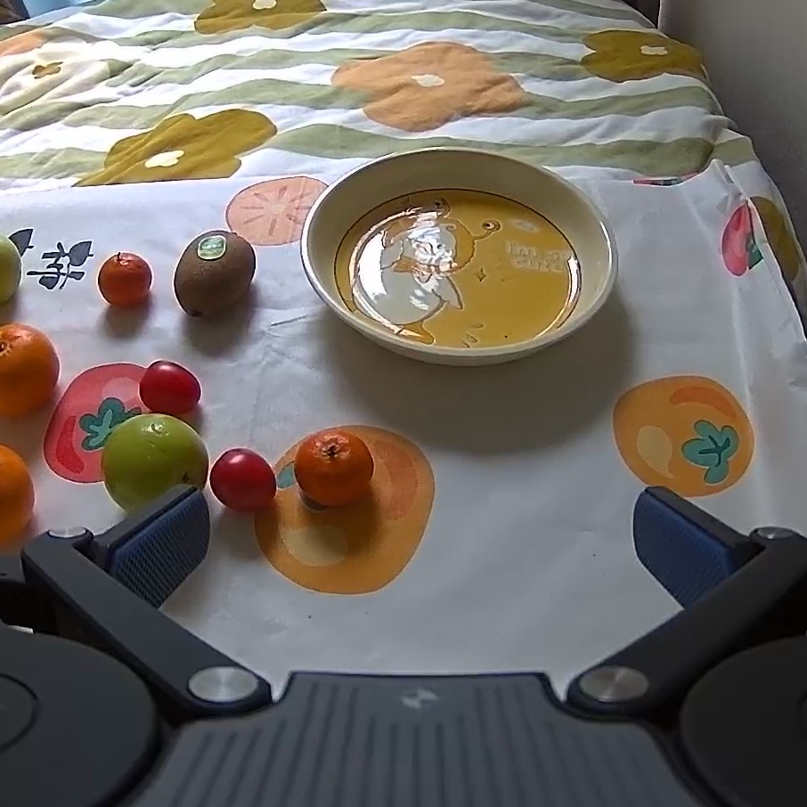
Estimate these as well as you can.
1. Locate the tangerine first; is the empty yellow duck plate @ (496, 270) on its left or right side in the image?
right
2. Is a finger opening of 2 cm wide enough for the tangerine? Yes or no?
no
